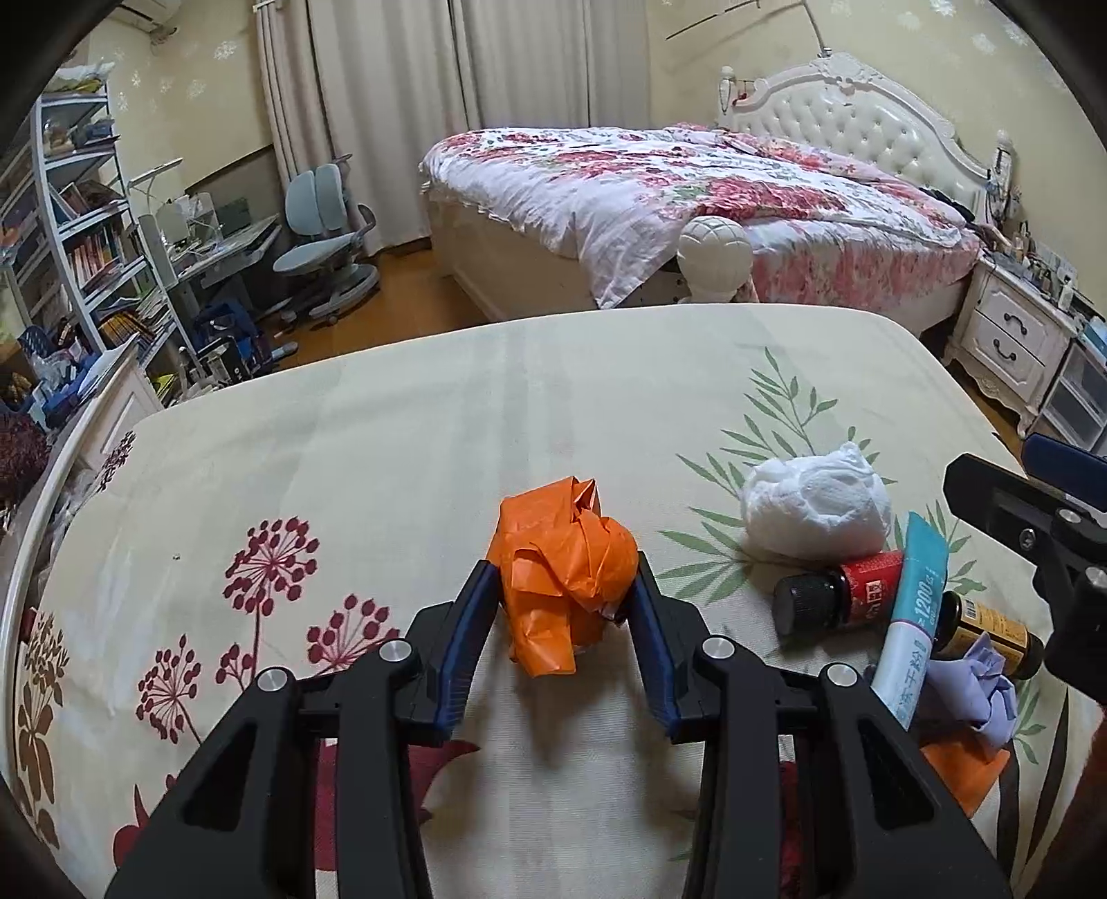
(1) Report the depth value at the bedsheet at (282,519). (Unit: centimetres)
Solution: Somewhere near 17.3 cm.
(2) Edge to edge, how wide is the orange plastic bag at (566,563), in centimetres?
Solution: Around 3.4 cm across.
